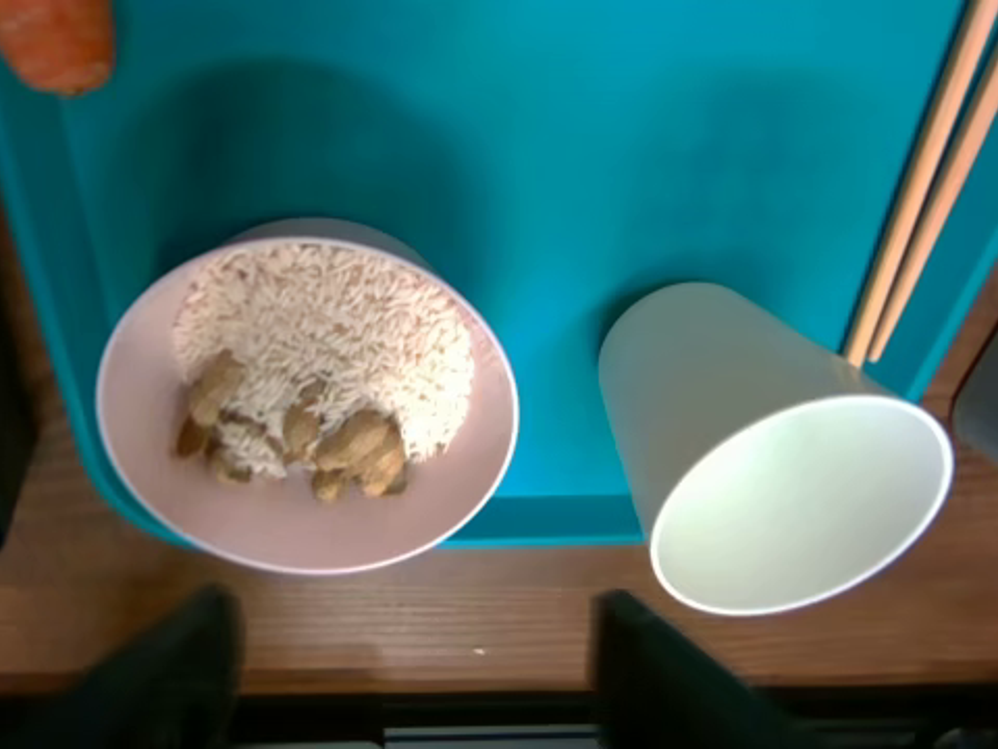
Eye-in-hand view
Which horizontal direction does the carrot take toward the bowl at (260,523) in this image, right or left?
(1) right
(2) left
(1) right
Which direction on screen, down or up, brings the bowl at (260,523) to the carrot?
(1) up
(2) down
(1) up
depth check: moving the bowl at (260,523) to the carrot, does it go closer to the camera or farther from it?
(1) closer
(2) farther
(1) closer
